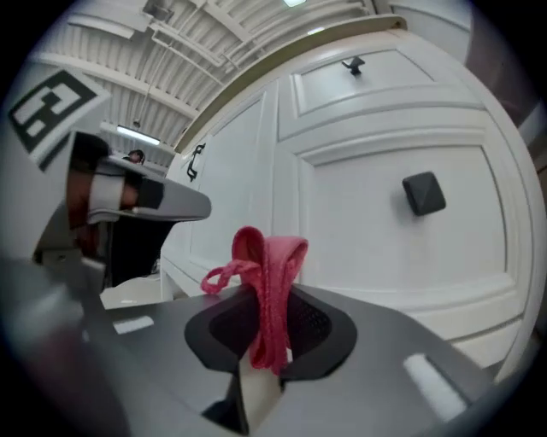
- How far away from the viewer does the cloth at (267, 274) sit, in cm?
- 9.2 cm
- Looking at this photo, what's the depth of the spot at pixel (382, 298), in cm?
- 7.2 cm
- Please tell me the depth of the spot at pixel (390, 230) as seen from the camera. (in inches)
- 3.1 in
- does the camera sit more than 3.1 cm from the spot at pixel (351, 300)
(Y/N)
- Y
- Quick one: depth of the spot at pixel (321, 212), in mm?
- 114 mm
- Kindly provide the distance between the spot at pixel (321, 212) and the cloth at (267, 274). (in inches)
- 2.8 in
